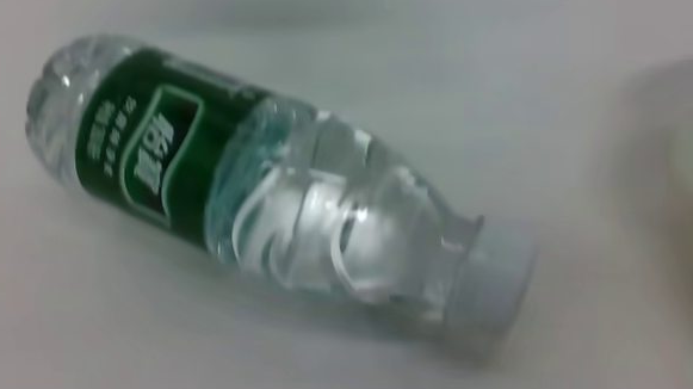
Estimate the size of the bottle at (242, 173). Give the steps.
True size ≈ 18.0 cm
Edges: (32, 88), (524, 289)
Size in the image = √((524 - 32)² + (289 - 88)²) = 531 px
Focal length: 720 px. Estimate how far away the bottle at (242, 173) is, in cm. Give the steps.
Depth = focal length × true size / size in the image = 720 × 18.0 / 531 = 24.4 cm
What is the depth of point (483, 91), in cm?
33.6
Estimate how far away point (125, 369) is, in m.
0.229
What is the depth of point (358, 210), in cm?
22.1
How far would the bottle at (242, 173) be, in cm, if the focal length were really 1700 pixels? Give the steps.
Depth = focal length × true size / size in the image = 1700 × 18.0 / 531 = 57.6 cm
